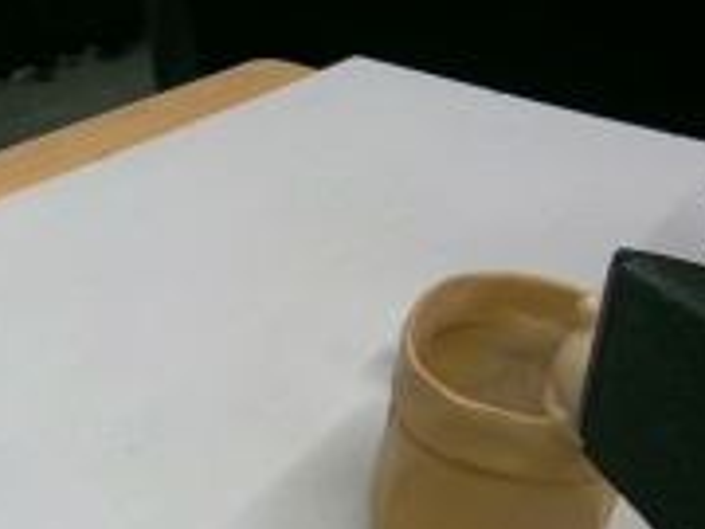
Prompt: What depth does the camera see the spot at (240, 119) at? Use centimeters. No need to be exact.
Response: 59 centimeters

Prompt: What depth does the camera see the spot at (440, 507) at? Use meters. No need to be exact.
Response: 0.24 meters

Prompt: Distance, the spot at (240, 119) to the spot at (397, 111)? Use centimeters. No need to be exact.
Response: 11 centimeters

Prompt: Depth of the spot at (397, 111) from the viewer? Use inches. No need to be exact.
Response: 25 inches

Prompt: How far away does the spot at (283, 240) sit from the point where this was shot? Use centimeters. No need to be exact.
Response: 46 centimeters

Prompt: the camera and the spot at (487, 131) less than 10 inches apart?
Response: no

